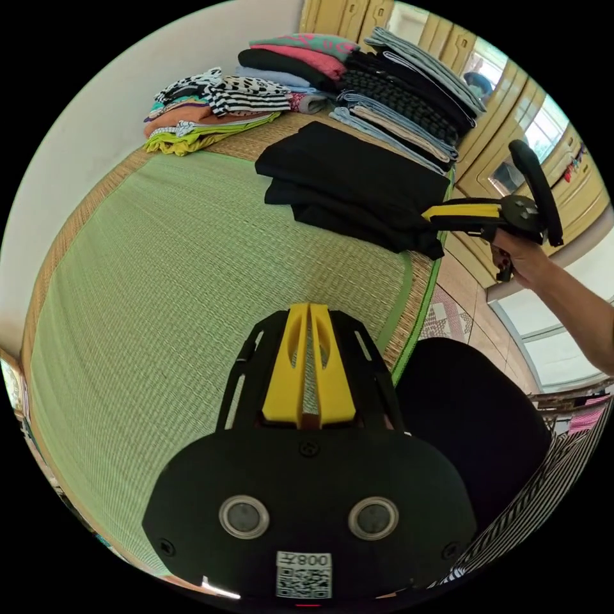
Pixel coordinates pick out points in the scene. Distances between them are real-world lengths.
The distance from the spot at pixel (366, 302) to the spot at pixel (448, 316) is 102.2 centimetres.
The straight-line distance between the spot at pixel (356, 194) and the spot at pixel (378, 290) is 15.5 centimetres.
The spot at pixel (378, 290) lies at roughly 21.7 centimetres from the camera.
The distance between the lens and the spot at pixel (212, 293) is 19.9 centimetres.
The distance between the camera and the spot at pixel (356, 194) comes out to 23.7 centimetres.
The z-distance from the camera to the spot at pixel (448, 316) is 88.7 centimetres.
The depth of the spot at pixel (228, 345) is 18.5 centimetres.
